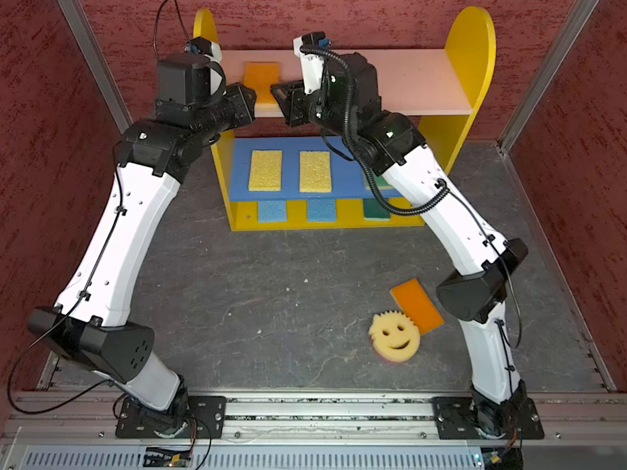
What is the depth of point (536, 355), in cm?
83.7
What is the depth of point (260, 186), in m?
0.923
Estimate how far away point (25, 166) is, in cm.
78.7
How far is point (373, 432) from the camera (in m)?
0.738
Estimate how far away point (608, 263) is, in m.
0.861
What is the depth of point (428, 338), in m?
0.855
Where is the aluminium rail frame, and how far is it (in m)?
(596, 448), 0.767 m
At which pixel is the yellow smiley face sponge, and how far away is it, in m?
(393, 336), 0.824 m
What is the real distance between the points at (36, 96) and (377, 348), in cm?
89.8
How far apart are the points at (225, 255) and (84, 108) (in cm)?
52.9
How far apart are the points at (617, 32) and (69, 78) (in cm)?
125.7
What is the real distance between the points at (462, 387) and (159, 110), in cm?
78.5
